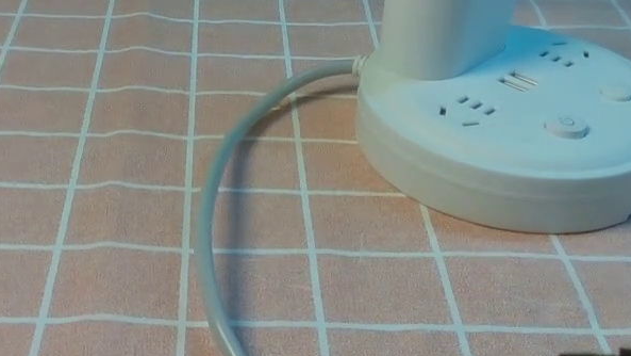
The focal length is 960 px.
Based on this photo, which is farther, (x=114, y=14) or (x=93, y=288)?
(x=114, y=14)

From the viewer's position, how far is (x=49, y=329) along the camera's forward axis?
317 millimetres

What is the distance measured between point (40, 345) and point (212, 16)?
0.26 metres

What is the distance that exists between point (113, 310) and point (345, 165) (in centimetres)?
12.8

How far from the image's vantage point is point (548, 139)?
0.38 metres

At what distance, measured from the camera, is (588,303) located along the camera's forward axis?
35.1cm

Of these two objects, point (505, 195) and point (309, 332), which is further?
point (505, 195)

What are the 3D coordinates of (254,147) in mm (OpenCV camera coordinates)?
(-26, -13, 418)

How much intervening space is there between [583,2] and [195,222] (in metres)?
0.30

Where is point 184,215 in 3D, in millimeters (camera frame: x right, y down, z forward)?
(-51, 15, 374)

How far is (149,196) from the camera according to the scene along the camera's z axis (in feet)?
1.25

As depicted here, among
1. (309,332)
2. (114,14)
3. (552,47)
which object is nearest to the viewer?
(309,332)

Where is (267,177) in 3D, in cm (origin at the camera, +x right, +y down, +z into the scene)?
(-2.0, 0.0, 40.0)

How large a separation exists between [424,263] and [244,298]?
0.07m

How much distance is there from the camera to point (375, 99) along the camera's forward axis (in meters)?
0.41

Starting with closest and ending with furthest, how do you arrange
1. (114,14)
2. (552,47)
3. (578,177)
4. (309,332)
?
1. (309,332)
2. (578,177)
3. (552,47)
4. (114,14)

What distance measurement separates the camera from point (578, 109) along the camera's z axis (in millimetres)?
405

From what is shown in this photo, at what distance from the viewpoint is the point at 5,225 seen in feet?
1.18

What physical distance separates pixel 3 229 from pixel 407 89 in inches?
6.87

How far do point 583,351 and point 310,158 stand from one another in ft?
0.45

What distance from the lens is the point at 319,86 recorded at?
466 mm

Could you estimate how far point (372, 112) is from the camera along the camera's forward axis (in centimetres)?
40.4
